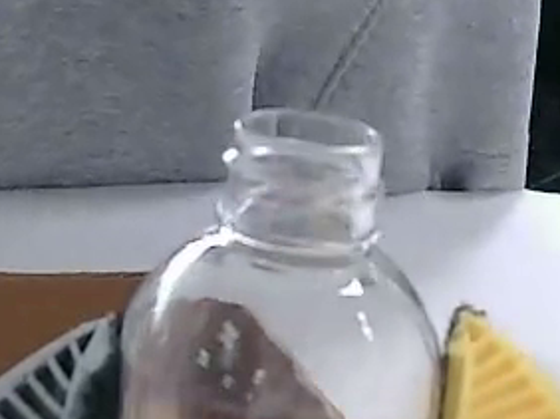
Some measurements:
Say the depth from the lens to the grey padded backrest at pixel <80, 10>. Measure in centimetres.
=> 45.8 centimetres.
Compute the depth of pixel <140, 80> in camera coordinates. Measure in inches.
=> 19.8 inches.
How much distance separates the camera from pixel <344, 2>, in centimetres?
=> 50.2 centimetres.
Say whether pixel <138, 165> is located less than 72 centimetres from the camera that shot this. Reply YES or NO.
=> YES.
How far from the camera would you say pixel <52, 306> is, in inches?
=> 14.4 inches.
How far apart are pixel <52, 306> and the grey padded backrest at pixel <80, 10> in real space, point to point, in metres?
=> 0.171 metres.
